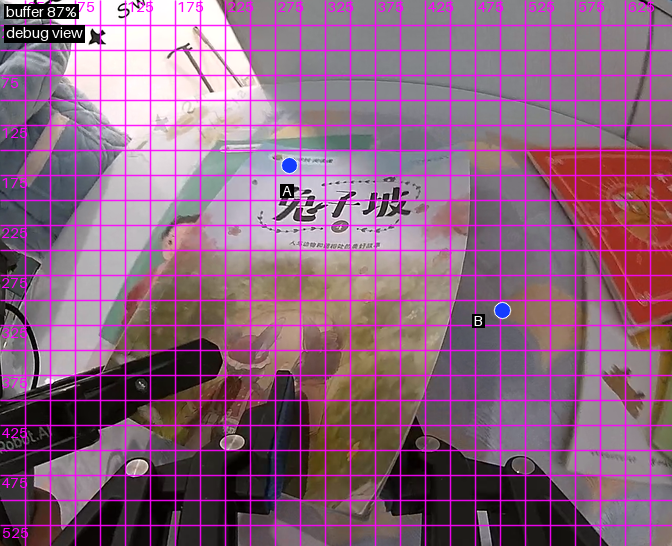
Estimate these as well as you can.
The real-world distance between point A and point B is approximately 15.3 centimeters.
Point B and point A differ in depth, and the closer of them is point B.
